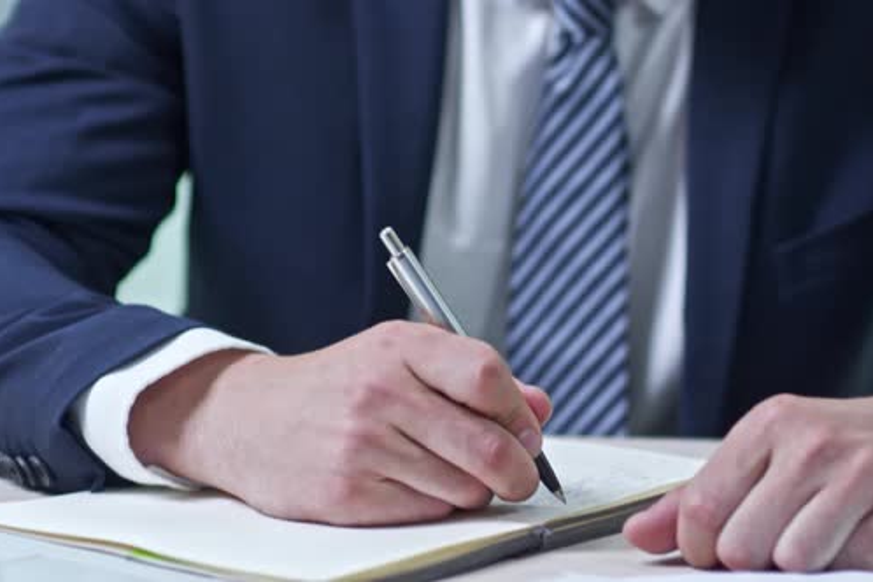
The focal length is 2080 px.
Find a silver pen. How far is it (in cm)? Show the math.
Position in the image: (444, 319)
Edge pixels: (381, 232), (567, 502)
Size in the image = sqrt((567 - 381)^2 + (502 - 232)^2) = 328 px
Real size ≈ 12.6 cm
Distance from the camera = focal length * real size / size in the image = 2080 * 12.6 / 328 = 79.9 cm
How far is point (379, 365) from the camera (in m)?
0.78
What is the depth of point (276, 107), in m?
1.11
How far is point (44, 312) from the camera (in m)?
0.89
